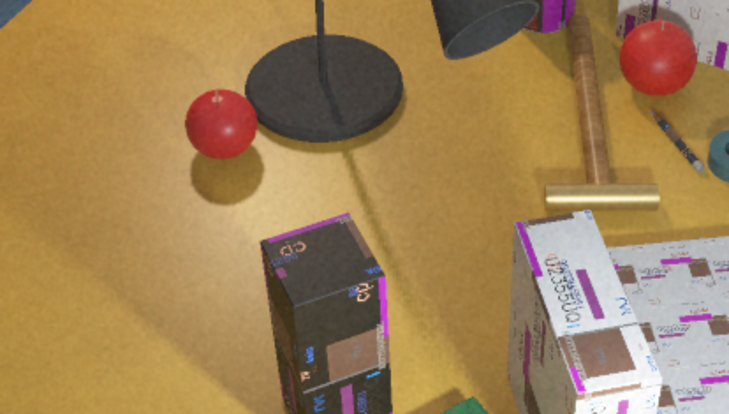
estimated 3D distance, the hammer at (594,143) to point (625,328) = 0.42 meters
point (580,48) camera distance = 1.46 meters
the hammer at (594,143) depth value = 1.35 meters
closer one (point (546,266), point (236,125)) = point (546,266)
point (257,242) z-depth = 1.31 meters
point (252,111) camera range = 1.37 meters
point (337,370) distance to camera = 1.05 meters
